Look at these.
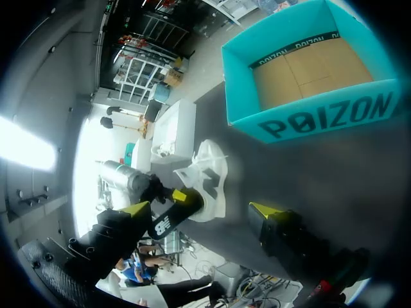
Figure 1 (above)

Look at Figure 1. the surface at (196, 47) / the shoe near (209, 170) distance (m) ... 3.76
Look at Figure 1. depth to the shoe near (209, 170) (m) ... 0.44
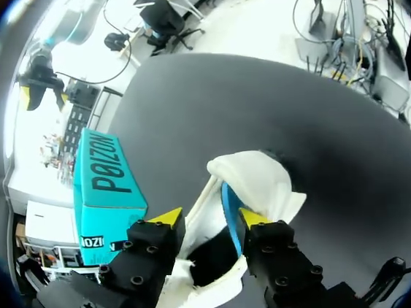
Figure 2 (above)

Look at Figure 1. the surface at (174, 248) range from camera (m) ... 1.80
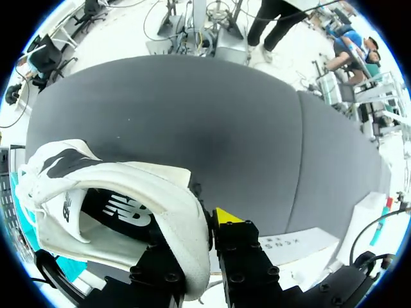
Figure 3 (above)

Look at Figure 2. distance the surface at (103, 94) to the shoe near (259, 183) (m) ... 3.07
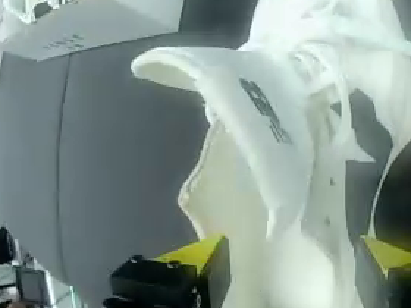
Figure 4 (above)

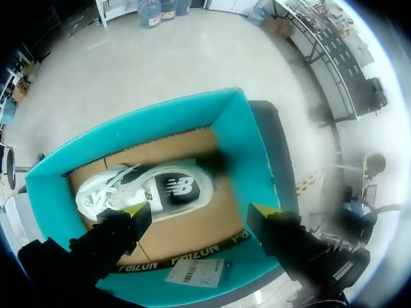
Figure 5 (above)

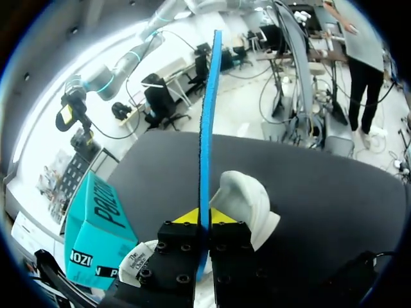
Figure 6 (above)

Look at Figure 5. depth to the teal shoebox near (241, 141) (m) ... 0.20
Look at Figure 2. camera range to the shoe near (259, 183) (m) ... 0.11
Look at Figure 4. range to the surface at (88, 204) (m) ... 0.39
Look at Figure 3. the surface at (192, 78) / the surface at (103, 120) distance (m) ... 0.22
